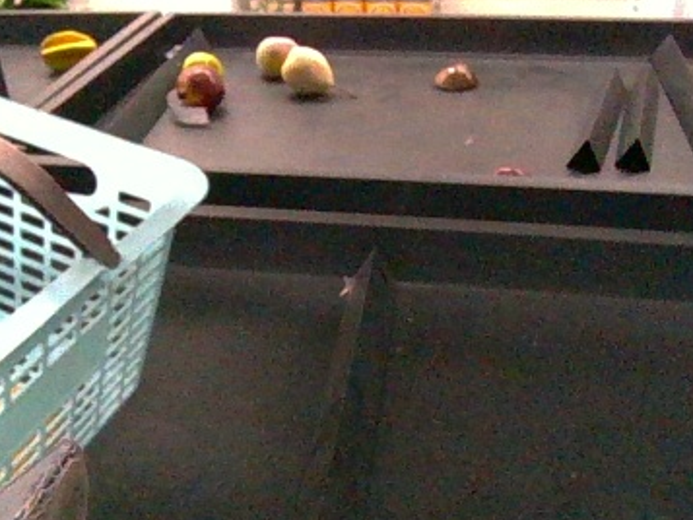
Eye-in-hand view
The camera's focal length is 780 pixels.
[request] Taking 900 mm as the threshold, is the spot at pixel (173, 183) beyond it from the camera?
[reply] nope
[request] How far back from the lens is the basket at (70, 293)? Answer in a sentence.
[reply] In camera coordinates, the basket at (70, 293) has a depth of 375 mm.
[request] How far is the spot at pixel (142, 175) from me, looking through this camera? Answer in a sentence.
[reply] The spot at pixel (142, 175) lies at roughly 484 mm from the camera.
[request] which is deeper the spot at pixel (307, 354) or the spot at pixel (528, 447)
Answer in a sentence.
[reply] Between the spot at pixel (307, 354) and the spot at pixel (528, 447), the more distant from the lens is the spot at pixel (307, 354).
